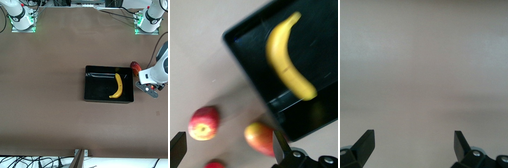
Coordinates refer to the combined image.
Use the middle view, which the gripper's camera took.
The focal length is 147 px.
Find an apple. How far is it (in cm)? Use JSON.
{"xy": [204, 123], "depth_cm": 31.2}
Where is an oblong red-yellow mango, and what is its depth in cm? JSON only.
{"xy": [259, 138], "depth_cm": 33.8}
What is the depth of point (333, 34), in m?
0.320
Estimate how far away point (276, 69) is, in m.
0.311
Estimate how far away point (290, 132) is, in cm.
29.9
